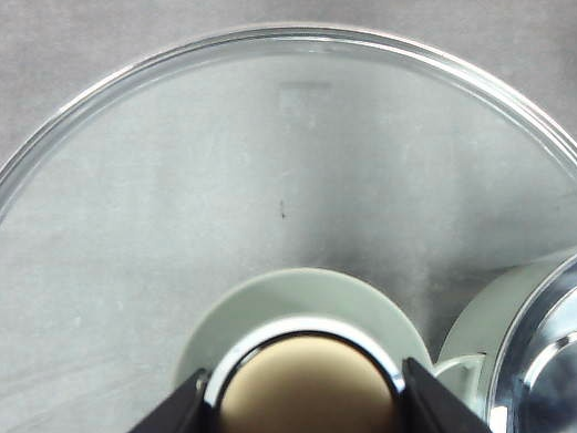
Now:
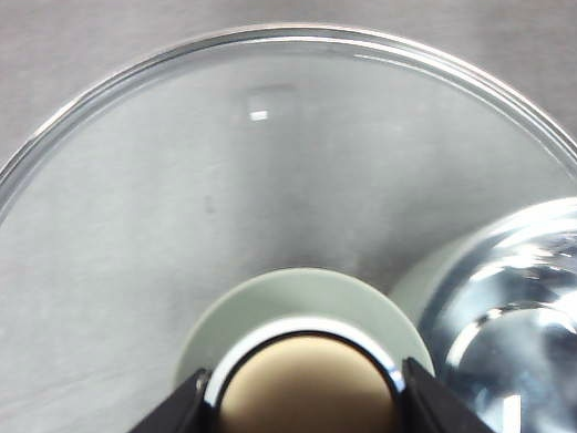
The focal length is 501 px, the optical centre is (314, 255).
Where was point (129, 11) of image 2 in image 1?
[211, 19]
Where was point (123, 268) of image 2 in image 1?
[196, 268]
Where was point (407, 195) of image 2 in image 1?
[480, 210]
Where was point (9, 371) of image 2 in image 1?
[83, 362]
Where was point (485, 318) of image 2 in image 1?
[566, 340]
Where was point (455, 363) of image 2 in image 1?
[531, 383]
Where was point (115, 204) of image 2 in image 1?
[191, 205]
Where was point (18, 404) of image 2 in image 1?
[90, 395]
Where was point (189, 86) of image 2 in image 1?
[267, 94]
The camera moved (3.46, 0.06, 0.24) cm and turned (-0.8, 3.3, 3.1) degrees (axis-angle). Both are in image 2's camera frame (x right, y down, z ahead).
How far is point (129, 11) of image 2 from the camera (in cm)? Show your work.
Match in image 1: (211, 19)
Lens distortion: small
Without the rotation = (211, 19) rotated by (0.8, -3.3, -3.1) degrees = (167, 14)
Shift in x = 167 - 129 = 38 px
Pixels from centre = 167 - 314 = -147 px
Depth = (focal length × move right - pixels from centre × move ahead) / shift = (501 × 3.46 - (-147) × 0.24) / 38 = (1733.46 - (-35.28)) / 38 = 1768.74 / 38 = 46.5 cm
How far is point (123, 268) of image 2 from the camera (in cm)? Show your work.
Match in image 1: (196, 268)
Lens distortion: small
Without the rotation = (196, 268) rotated by (0.8, -3.3, -3.1) degrees = (166, 268)
Shift in x = 166 - 123 = 43 px
Pixels from centre = 166 - 314 = -148 px
Depth = (focal length × move right - pixels from centre × move ahead) / shift = (501 × 3.46 - (-148) × 0.24) / 43 = (1733.46 - (-35.52)) / 43 = 1768.98 / 43 = 41.1 cm
